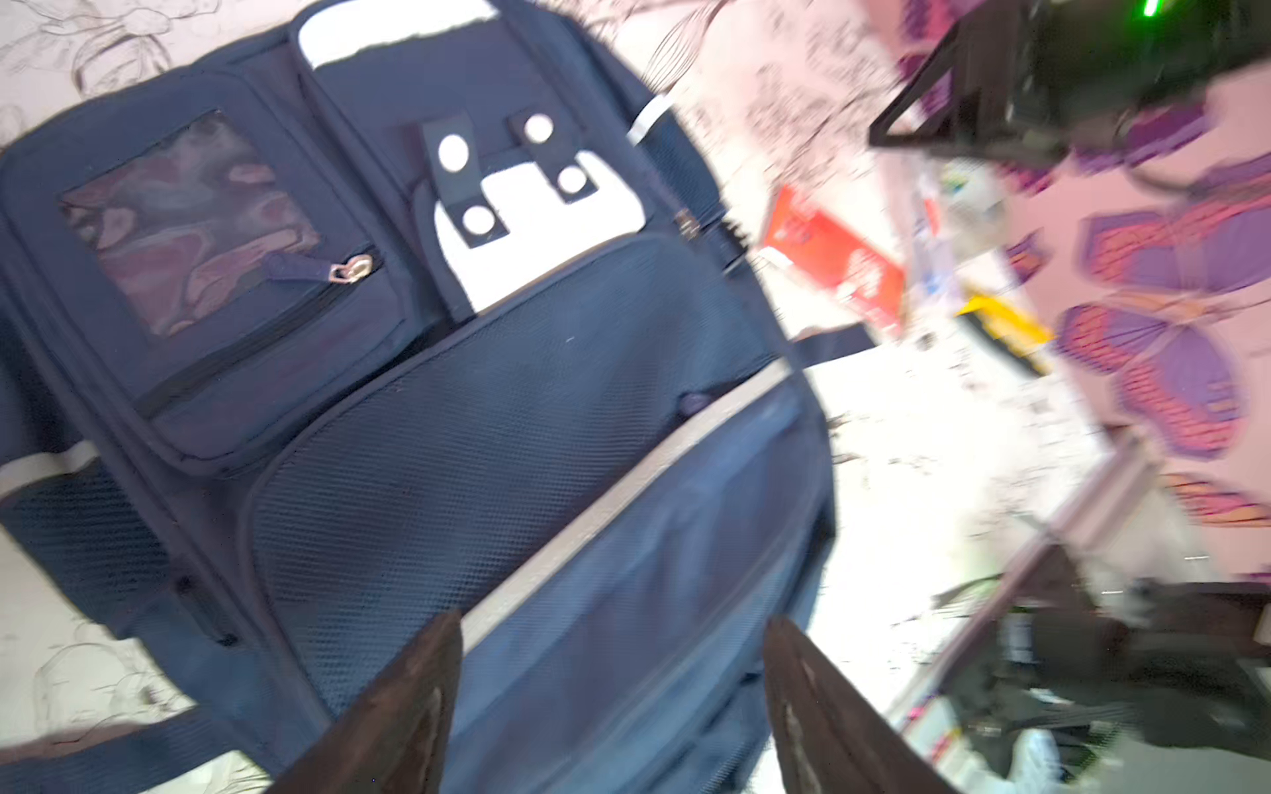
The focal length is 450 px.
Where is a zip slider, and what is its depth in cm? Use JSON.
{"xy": [284, 266], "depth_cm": 20.6}
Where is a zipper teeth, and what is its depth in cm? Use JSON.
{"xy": [200, 373], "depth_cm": 19.2}
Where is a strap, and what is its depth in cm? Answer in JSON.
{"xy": [134, 762], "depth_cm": 20.0}
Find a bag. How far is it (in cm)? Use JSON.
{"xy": [404, 373], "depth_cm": 19.9}
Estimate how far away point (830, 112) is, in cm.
46.1
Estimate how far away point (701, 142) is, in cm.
39.7
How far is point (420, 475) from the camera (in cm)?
18.8
